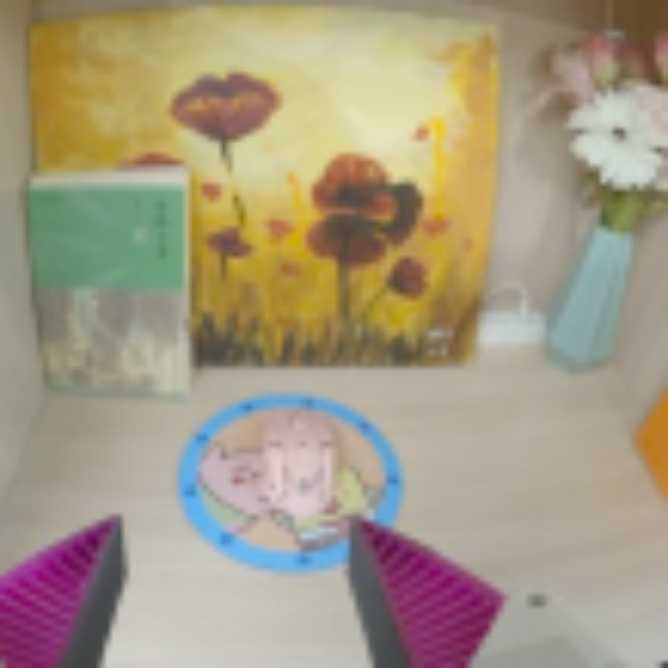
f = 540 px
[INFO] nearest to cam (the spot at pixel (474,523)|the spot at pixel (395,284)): the spot at pixel (474,523)
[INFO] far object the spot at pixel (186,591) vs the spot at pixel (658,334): the spot at pixel (658,334)
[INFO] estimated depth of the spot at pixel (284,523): 463 millimeters
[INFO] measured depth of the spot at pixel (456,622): 100 millimeters
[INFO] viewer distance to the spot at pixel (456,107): 516 millimeters
